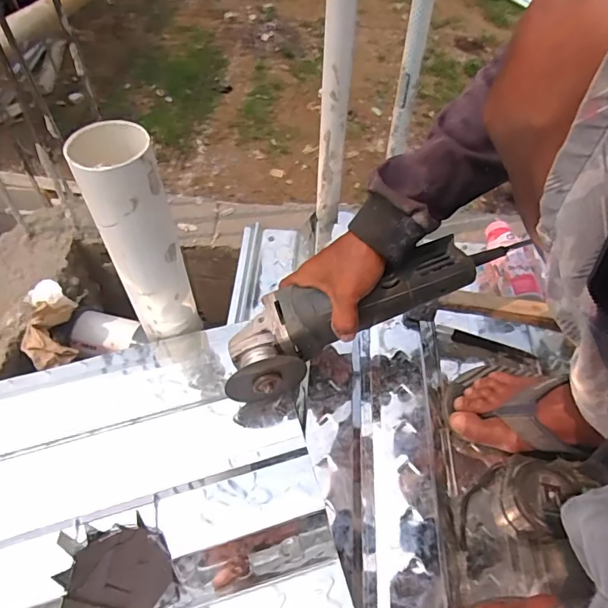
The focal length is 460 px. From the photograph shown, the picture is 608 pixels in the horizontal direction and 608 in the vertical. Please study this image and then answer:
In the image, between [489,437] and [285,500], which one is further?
[489,437]

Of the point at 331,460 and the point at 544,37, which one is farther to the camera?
the point at 331,460

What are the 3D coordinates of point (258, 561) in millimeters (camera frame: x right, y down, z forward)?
(-41, 229, 412)

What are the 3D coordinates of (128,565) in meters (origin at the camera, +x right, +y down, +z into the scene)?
(-0.151, 0.225, 0.398)

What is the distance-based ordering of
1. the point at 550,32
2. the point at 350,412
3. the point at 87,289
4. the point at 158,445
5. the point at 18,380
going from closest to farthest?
the point at 550,32 → the point at 158,445 → the point at 350,412 → the point at 18,380 → the point at 87,289

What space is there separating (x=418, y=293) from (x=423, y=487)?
196 mm

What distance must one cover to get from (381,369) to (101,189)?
358 mm

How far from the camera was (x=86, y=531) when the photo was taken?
0.413m

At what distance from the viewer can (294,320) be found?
0.450 m

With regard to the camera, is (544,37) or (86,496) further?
(86,496)

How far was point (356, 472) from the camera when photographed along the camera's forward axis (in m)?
0.478

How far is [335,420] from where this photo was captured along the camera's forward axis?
0.509 m

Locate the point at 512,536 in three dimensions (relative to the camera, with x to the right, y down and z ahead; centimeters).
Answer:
(22.3, 24.9, 49.5)

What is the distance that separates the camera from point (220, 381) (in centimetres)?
55.8

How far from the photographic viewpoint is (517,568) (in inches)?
18.58

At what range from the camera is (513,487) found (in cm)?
48.2

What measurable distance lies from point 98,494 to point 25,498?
0.071 m

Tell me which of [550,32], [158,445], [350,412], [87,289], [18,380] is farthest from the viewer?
[87,289]

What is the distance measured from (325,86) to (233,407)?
37.7 cm

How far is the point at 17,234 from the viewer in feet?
2.428

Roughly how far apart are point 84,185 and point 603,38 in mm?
392

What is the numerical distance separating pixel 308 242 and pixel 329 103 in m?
0.213

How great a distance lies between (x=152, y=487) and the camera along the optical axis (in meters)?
0.437
